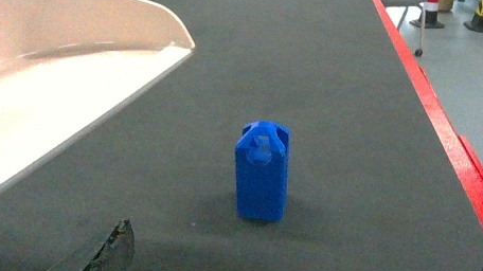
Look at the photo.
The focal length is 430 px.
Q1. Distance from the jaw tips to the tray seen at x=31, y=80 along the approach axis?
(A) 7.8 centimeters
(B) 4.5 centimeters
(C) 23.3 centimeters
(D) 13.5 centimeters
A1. C

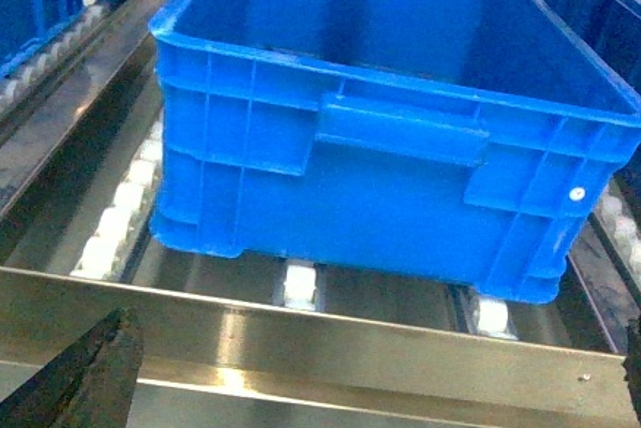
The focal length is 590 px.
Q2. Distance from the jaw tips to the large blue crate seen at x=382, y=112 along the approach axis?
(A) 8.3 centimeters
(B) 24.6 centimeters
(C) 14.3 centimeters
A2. B

